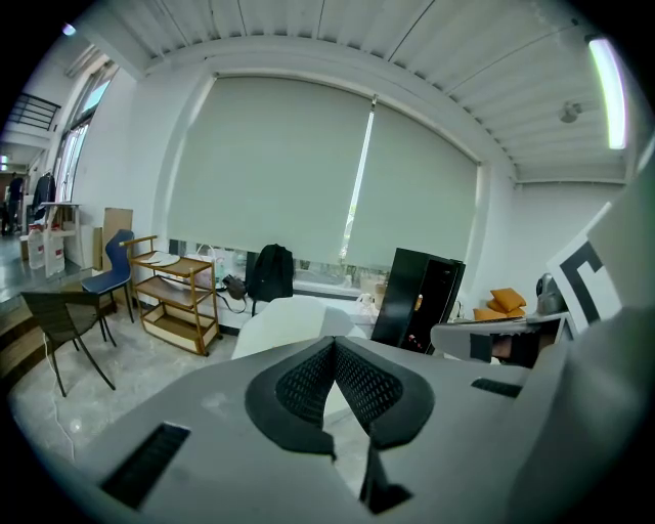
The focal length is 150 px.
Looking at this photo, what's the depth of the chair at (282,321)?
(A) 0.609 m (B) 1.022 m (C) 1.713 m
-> B
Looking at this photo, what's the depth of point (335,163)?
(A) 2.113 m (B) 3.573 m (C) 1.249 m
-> C
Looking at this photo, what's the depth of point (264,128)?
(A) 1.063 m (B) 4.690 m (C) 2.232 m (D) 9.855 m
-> A
